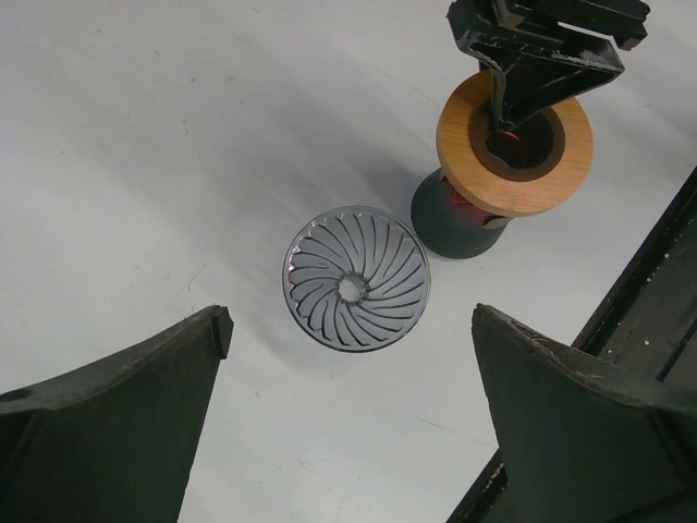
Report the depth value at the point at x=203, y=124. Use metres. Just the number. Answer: 0.421
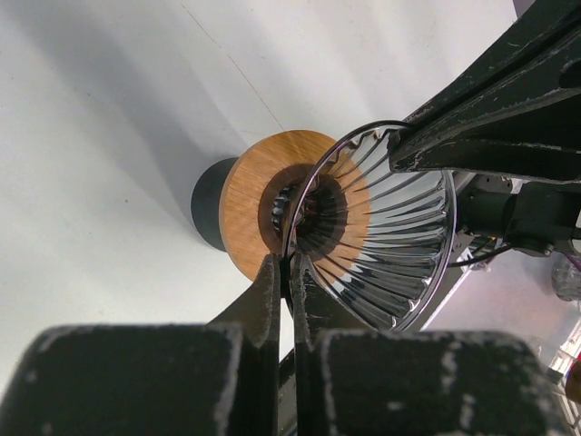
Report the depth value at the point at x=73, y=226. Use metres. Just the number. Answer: 0.277
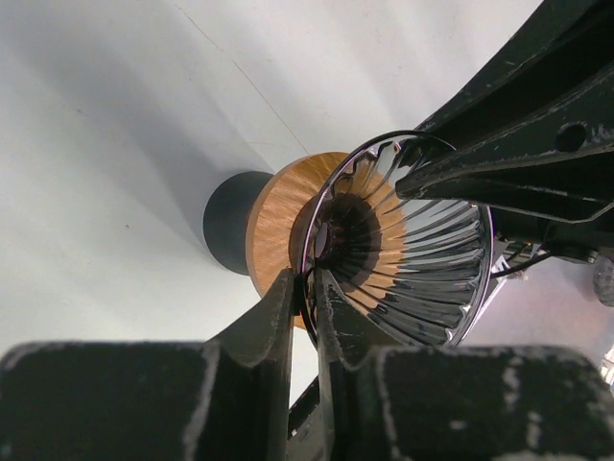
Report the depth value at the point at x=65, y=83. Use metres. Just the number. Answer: 0.252
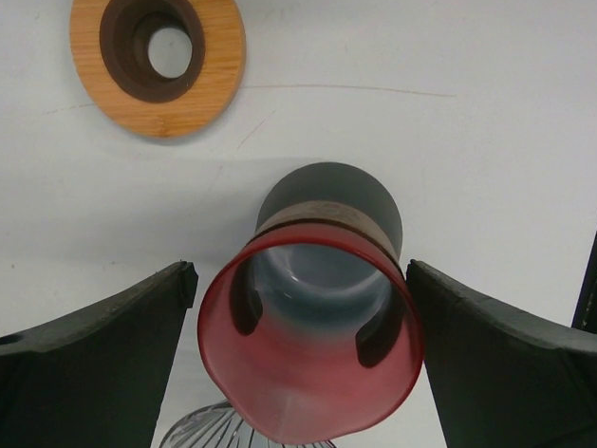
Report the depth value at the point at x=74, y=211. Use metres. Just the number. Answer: 0.262
